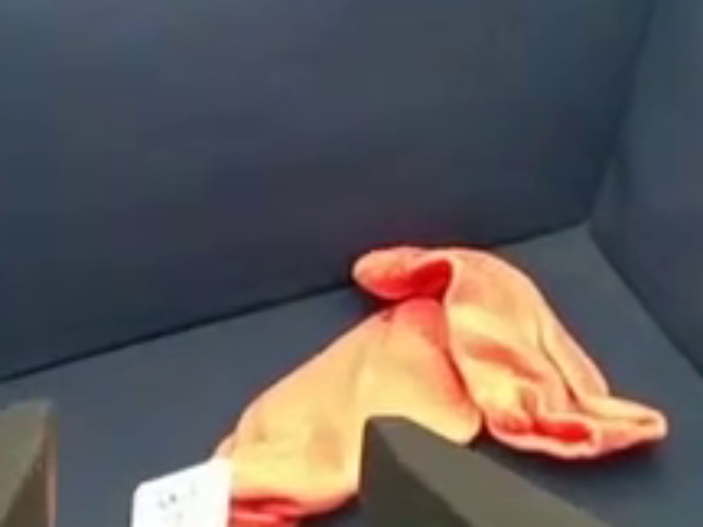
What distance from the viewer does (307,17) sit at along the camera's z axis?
41.3 centimetres

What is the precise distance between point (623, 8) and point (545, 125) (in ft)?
0.190

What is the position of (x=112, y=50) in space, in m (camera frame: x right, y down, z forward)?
(-0.090, -0.080, 0.387)

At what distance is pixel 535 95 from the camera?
48.1cm

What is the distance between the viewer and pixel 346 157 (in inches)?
18.35

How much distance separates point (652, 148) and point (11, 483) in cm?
44.9

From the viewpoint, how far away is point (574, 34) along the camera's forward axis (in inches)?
18.38

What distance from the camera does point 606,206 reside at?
1.756 ft

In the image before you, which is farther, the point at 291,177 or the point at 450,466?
the point at 291,177

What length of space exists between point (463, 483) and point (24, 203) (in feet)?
1.174

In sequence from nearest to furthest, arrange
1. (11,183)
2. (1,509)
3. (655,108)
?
1. (1,509)
2. (11,183)
3. (655,108)

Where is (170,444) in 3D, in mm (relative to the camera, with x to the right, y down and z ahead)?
(-81, 80, 462)

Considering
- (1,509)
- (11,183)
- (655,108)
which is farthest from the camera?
(655,108)

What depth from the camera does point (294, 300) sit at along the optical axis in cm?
51.6

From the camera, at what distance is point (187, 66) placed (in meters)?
0.405

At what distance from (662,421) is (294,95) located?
0.195 meters

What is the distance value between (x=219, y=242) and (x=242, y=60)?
9.2cm

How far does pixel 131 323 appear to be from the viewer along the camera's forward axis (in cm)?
48.5

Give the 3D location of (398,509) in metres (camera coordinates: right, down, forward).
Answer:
(0.004, 0.022, 0.099)

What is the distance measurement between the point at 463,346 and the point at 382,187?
3.12 inches

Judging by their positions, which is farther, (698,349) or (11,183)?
(698,349)

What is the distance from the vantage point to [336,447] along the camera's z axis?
438mm
